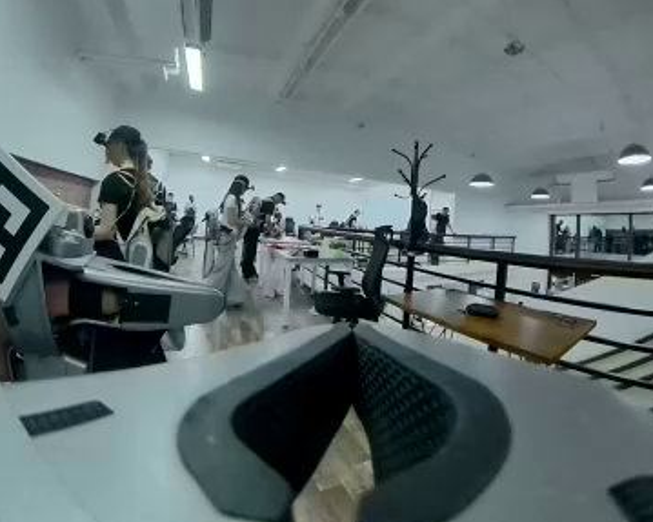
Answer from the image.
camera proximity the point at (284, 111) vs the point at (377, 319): point at (377, 319)
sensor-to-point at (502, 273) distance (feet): 5.3
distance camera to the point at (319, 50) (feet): 9.6
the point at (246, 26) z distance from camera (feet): 8.5
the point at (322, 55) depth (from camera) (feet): 10.0
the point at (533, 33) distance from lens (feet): 6.5
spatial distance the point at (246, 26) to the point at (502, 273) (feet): 12.6
